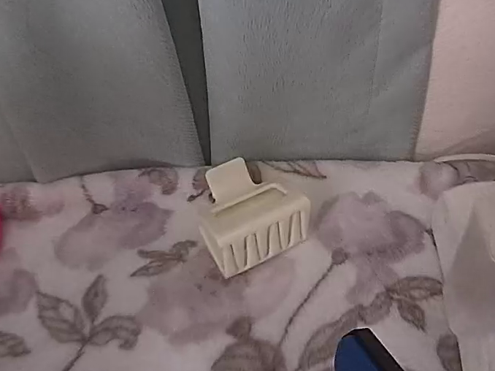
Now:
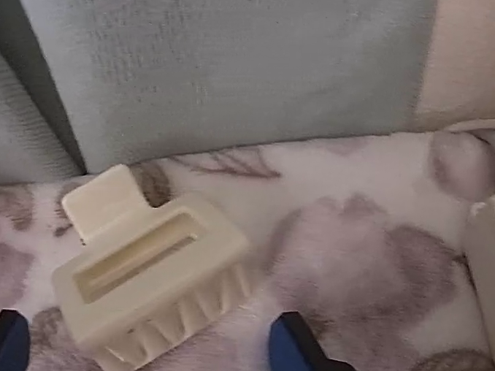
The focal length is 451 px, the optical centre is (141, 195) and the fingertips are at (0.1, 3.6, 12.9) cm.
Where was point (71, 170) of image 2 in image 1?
[202, 162]
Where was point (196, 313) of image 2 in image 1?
[277, 242]
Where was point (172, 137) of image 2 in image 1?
[266, 149]
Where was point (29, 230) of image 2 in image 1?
[172, 195]
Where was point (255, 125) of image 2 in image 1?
[314, 147]
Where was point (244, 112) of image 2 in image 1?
[308, 139]
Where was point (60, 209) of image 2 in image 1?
[198, 181]
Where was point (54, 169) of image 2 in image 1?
[194, 159]
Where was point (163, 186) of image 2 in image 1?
[258, 176]
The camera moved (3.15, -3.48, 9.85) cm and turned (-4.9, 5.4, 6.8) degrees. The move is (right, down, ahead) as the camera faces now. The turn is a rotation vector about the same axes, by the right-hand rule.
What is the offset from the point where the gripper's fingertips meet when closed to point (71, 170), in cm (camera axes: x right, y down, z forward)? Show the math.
Match in image 1: (202, 162)
Lens distortion: small
Without the rotation = (202, 162) rotated by (4.9, -5.4, -6.8) degrees = (153, 119)
Parallax in x = 153 - 71 = 82 px
Pixels from centre = 153 - 141 = 12 px
Depth = (focal length * move right - pixels from centre * move ahead) / parallax = (451 * 3.15 - 12 * 9.85) / 82 = (1420.65 - 118.2) / 82 = 1302.45 / 82 = 15.9 cm
Right of the camera = (x - centre x) * depth / focal length = (71 - 141) * 15.9 / 451 = -2.5 cm
Down from the camera = (y - centre y) * depth / focal length = (170 - 195) * 15.9 / 451 = -0.9 cm
From the fingertips = (right, down, depth) - fingertips = (-2.5, -0.9, 15.9) - (0.1, 3.6, 12.9) = (-2.6, -4.5, 3.0) cm
Between the fingers? no
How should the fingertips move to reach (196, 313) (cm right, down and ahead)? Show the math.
Match in image 1: (277, 242)
Lens distortion: small
Without the rotation = (277, 242) rotated by (4.9, -5.4, -6.8) degrees = (234, 189)
Parallax in y = 189 - 313 = -124 px
Pixels from centre = 189 - 195 = -6 px
Depth = (focal length * move down - pixels from centre * move ahead) / parallax = (451 * (-3.48) - (-6) * 9.85) / (-124) = (-1569.48 - (-59.1)) / (-124) = -1510.38 / (-124) = 12.2 cm
Right of the camera = (x - centre x) * depth / focal length = (196 - 141) * 12.2 / 451 = 1.5 cm
Down from the camera = (y - centre y) * depth / focal length = (313 - 195) * 12.2 / 451 = 3.2 cm
From the fingertips = (right, down, depth) - fingertips = (1.5, 3.2, 12.2) - (0.1, 3.6, 12.9) = (1.4, -0.4, -0.7) cm
Between the fingers? yes
